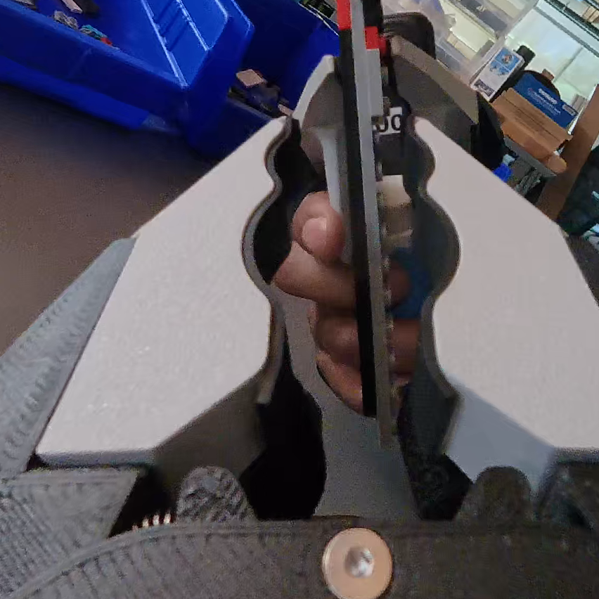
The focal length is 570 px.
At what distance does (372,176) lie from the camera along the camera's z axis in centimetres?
13.5

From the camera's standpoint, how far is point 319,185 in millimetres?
214

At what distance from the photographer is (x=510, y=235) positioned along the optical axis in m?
0.091

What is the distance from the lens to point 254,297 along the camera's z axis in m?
0.086

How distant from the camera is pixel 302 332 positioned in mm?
331

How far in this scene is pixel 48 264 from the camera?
0.833ft

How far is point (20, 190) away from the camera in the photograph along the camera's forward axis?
27.6cm

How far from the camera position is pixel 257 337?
0.081 m
